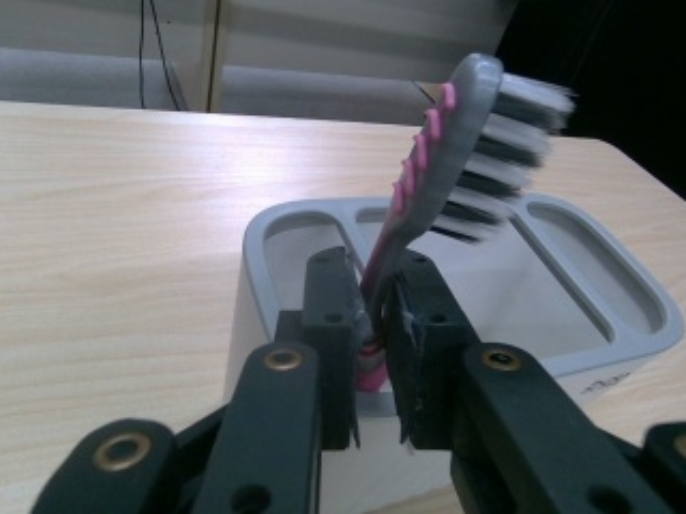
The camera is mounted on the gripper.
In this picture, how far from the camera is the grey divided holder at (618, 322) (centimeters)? 15.7cm
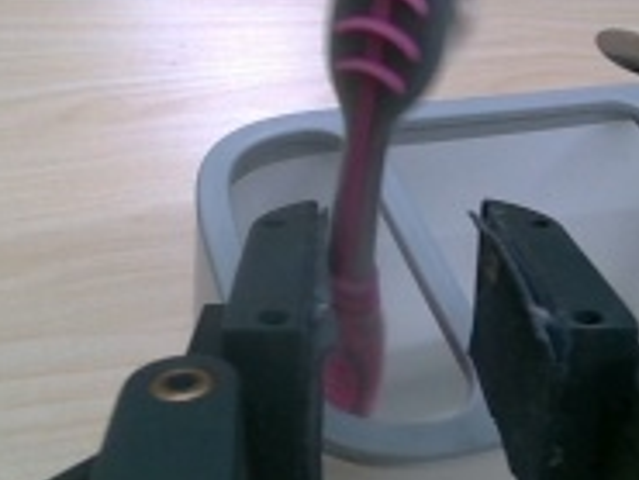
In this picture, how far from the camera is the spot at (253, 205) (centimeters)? 14.8cm
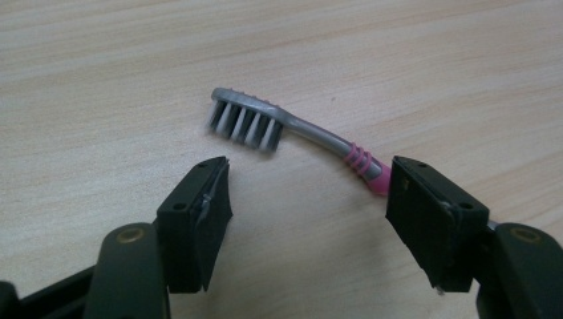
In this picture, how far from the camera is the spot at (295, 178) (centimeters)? 11.7cm
